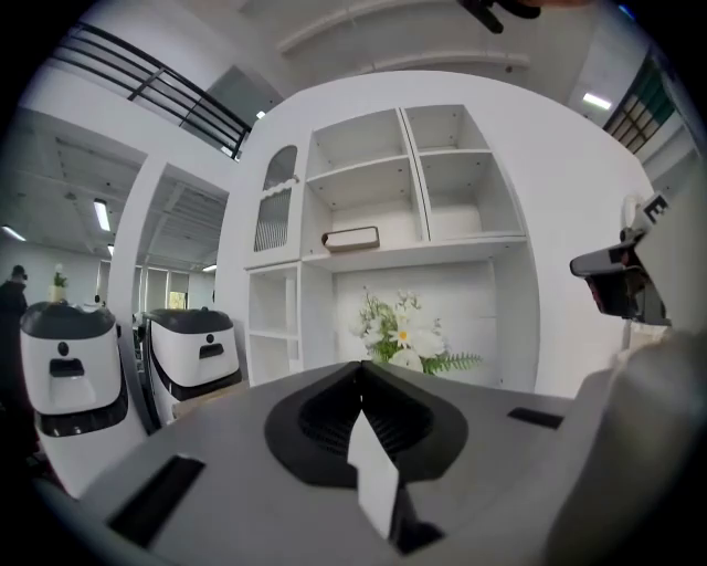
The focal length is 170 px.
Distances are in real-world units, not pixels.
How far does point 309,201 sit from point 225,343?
3.188 feet

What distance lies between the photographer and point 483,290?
55.7cm

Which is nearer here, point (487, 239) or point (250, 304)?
point (487, 239)

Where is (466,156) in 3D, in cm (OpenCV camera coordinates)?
(36.6, -40.8, 40.9)

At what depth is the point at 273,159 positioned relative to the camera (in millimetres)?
641

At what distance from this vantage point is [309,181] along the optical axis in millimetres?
563

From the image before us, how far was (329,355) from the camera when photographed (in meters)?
0.669

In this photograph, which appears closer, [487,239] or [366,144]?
[487,239]

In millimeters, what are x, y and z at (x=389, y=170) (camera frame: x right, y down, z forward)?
(122, -388, 519)

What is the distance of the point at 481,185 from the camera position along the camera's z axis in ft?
1.641

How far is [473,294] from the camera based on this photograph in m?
0.569

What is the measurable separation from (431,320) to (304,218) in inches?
24.01

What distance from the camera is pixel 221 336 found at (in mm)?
832

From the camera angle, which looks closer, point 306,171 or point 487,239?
point 487,239

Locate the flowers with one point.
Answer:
[400,329]

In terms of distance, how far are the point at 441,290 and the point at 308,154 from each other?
76.3 centimetres

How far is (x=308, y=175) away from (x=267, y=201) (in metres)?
0.202

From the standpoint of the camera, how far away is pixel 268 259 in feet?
1.850
